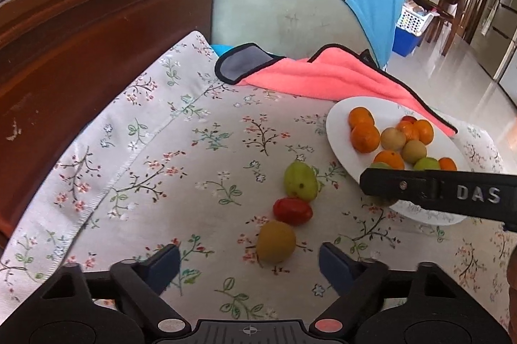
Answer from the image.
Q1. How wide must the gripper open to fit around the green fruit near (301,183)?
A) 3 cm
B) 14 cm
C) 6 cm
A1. A)

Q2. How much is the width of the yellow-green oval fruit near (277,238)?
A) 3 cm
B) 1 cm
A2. A)

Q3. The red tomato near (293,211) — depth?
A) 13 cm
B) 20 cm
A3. B)

